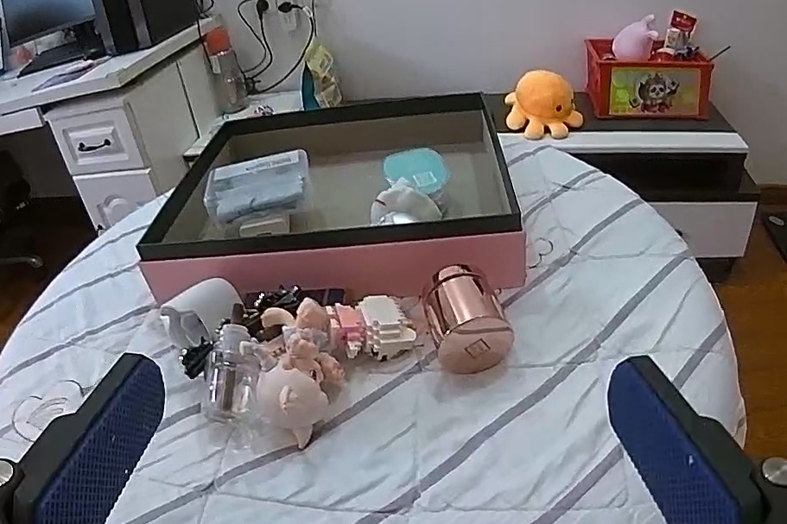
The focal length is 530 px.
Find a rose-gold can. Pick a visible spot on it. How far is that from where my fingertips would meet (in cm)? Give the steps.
Where the fingertips would meet: pixel (387, 357), depth: about 12.9 cm
Rose-gold can: pixel (466, 330), depth: about 28.3 cm
Forward = object depth - fingertip depth = 28.3 - 12.9 = 15.4 cm
Right of the fingertips: about 4.5 cm
Down from the fingertips: about 2.9 cm
Total distance = sqrt(forward^2 + right^2 + down^2) = sqrt(15.4^2 + 4.5^2 + 2.9^2) = 16.3 cm
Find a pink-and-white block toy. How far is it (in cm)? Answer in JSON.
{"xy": [380, 330], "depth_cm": 31.8}
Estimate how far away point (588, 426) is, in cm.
25.4
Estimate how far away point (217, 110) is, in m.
1.556
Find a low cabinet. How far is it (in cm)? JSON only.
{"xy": [661, 154], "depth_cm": 113.4}
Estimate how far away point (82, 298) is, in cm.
40.8
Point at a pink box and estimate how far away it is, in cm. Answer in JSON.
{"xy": [331, 262], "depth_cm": 36.0}
